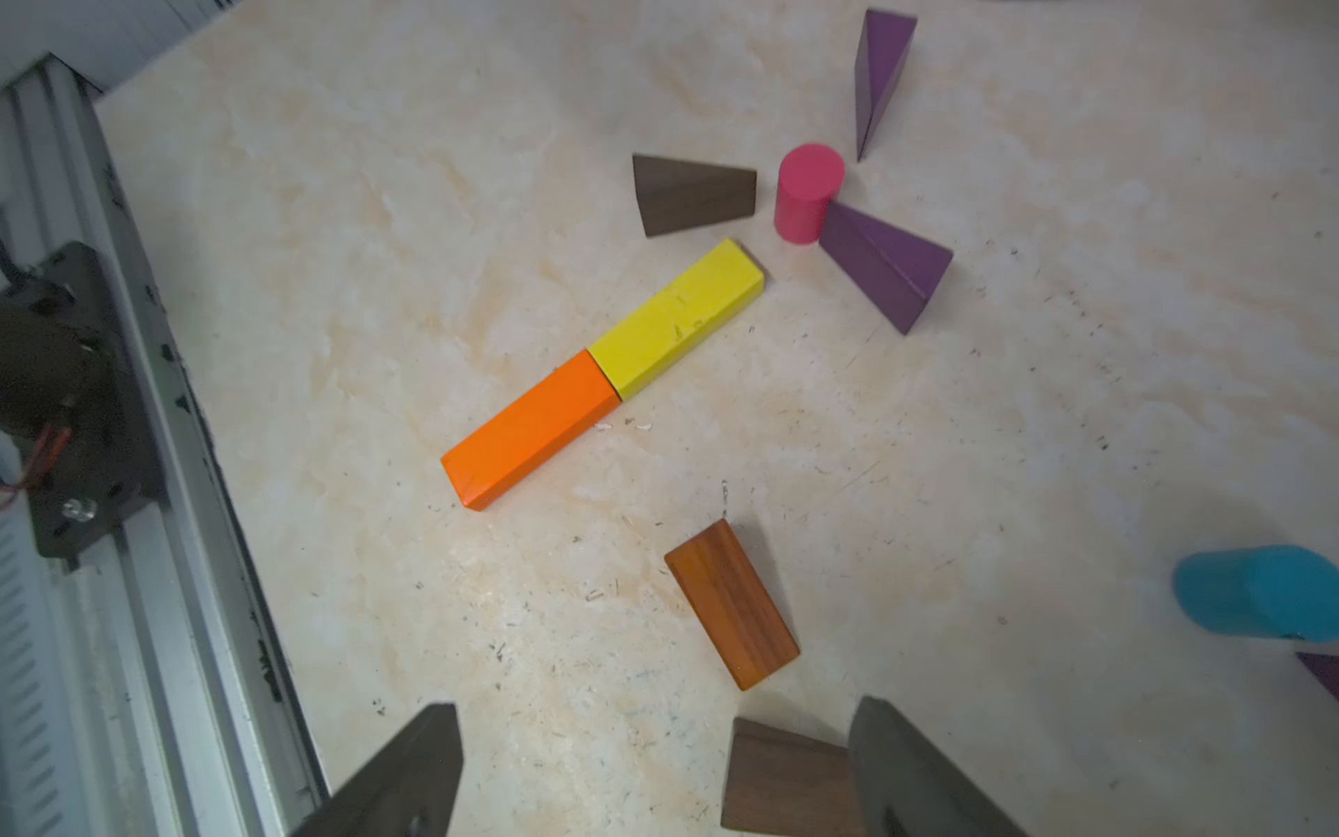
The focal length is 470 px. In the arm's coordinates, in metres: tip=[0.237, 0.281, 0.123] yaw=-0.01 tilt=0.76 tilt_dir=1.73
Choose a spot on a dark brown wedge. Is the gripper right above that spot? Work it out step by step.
Dark brown wedge: at (787, 786)
Going straight down, the gripper lands at: (703, 649)
Offset right in the picture ≈ 0.031 m
Offset up in the picture ≈ -0.041 m
Picture right, in the arm's axes = (cos(yaw), sin(yaw)) = (cos(-0.01), sin(-0.01)) = (1.000, -0.010)
Picture up, in the arm's axes = (-sin(yaw), cos(yaw)) = (0.010, 1.000)
Move = offset right · picture right + offset up · picture up = 0.031 · (1.000, -0.010) + (-0.041) · (0.010, 1.000) = (0.031, -0.041) m
Target = tip + move = (0.237, 0.281) + (0.031, -0.041) = (0.268, 0.240) m
Length of the move = √(0.031² + (-0.041)²) = 0.051 m
Lined up (within 0.02 m)? 0.051 ≥ 0.02, so no
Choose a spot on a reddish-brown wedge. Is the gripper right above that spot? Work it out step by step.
Reddish-brown wedge: at (731, 612)
Going straight down, the gripper lands at: (703, 649)
Offset right in the picture ≈ 0.013 m
Offset up in the picture ≈ 0.015 m
Picture right, in the arm's axes = (cos(yaw), sin(yaw)) = (cos(-0.01), sin(-0.01)) = (1.000, -0.010)
Picture up, in the arm's axes = (-sin(yaw), cos(yaw)) = (0.010, 1.000)
Move = offset right · picture right + offset up · picture up = 0.013 · (1.000, -0.010) + 0.015 · (0.010, 1.000) = (0.013, 0.015) m
Target = tip + move = (0.237, 0.281) + (0.013, 0.015) = (0.250, 0.296) m
Length of the move = √(0.013² + 0.015²) = 0.01985 m
Lined up (within 0.02 m)? 0.01985 < 0.02, so yes
